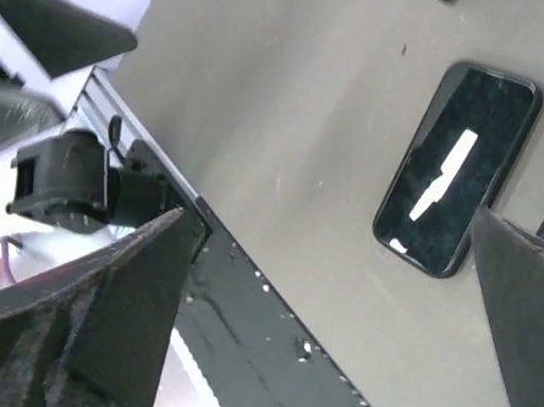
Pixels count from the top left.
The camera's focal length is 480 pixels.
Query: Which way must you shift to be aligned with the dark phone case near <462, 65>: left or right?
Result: right
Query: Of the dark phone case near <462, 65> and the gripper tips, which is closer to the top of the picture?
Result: the dark phone case near <462, 65>
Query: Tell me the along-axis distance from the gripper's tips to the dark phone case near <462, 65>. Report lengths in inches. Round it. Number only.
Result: 8
